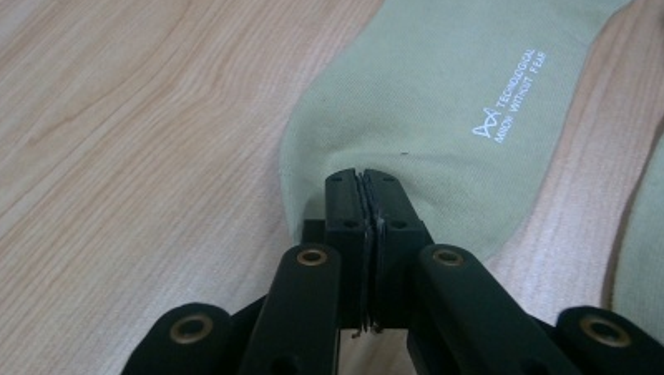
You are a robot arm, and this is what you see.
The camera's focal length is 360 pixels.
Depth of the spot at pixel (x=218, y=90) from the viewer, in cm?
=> Depth: 13.7cm.
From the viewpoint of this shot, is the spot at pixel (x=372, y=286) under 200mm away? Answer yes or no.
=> yes
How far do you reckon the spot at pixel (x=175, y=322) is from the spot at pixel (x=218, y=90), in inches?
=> They're about 3.9in apart.
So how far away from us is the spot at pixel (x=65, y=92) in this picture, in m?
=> Maybe 0.142m.
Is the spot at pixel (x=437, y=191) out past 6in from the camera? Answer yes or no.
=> no
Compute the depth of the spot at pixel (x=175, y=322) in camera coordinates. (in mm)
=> Somewhere near 58mm.
